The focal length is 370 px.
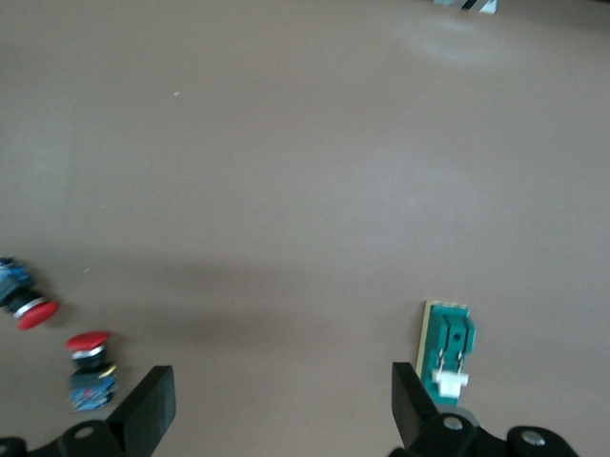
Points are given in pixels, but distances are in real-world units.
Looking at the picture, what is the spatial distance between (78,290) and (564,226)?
58.7 cm

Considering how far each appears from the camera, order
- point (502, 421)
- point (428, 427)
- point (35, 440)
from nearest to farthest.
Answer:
point (428, 427) → point (35, 440) → point (502, 421)

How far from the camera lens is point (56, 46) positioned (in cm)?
40.9

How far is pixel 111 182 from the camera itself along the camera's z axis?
41.6cm

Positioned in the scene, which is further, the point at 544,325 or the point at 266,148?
the point at 544,325

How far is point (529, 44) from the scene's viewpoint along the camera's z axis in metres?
0.448

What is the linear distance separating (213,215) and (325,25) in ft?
0.848

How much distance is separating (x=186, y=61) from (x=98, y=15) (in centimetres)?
10.8

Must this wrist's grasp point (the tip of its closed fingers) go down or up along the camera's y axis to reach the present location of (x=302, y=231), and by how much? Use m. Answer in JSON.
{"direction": "up", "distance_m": 0.063}

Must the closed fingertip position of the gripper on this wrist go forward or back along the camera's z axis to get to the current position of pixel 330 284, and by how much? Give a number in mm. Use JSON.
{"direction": "forward", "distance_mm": 273}

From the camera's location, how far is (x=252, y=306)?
1.414 ft

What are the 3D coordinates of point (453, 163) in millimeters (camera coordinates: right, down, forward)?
(175, -84, 445)

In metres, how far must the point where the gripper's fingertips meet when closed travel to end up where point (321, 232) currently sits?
0.279

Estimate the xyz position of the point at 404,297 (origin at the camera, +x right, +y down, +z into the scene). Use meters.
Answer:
(0.116, 0.078, 0.444)

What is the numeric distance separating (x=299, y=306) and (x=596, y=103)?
1.461 feet

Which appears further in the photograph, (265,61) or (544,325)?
(544,325)

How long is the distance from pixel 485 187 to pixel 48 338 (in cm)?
54.1

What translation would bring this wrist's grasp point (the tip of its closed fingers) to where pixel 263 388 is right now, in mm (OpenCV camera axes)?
(-42, 122, 269)

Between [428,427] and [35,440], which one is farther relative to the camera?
[35,440]

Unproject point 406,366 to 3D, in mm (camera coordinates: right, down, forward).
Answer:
(38, 51, 141)

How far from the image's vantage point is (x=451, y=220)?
1.465 feet

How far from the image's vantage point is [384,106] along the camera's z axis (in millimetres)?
437

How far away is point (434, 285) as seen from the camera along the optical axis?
0.447 m

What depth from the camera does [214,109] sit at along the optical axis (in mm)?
423

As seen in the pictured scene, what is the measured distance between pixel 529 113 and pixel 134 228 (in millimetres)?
492

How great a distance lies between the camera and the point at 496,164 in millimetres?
449

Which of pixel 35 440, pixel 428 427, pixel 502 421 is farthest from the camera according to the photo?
pixel 502 421
